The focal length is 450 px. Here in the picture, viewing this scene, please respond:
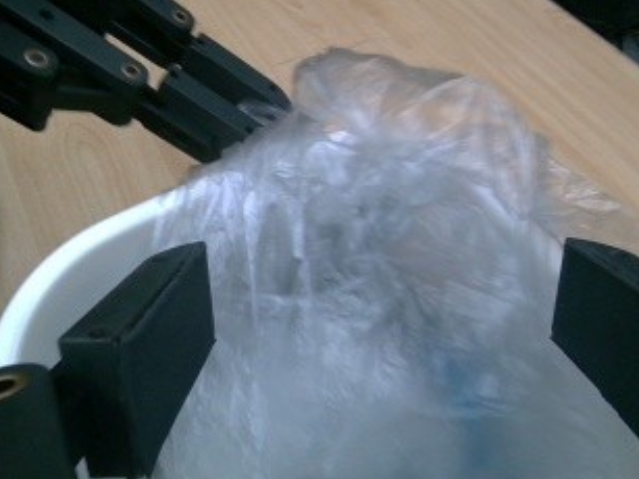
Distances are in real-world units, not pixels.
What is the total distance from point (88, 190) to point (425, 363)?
257 mm

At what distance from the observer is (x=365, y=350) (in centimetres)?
14.9

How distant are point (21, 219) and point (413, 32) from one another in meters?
0.35

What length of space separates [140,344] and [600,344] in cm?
7.9

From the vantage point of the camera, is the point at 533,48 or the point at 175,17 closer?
the point at 175,17

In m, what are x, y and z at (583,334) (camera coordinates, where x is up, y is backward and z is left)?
(-0.019, -0.085, -0.052)

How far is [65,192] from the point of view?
306 mm

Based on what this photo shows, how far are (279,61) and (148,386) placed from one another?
361 mm

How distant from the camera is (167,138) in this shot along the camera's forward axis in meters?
0.15

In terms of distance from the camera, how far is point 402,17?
1.405 ft

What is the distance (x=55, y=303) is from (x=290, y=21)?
381 millimetres

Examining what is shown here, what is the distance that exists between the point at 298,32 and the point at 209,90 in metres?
0.30

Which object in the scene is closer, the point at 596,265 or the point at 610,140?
the point at 596,265

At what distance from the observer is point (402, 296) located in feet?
0.51

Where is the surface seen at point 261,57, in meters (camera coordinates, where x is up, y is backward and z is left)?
(0.154, -0.385, 0.049)

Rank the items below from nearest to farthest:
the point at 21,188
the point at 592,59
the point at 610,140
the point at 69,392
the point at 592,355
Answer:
the point at 69,392, the point at 592,355, the point at 21,188, the point at 610,140, the point at 592,59

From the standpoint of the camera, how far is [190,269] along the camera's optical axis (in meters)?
0.09

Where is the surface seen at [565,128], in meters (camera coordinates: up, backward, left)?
(0.092, -0.361, -0.203)

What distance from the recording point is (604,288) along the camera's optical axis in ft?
0.26

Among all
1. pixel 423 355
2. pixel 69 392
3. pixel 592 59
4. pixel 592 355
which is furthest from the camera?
pixel 592 59

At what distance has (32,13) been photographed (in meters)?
0.13

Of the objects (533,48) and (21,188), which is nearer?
(21,188)

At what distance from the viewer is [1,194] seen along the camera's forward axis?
0.30 meters
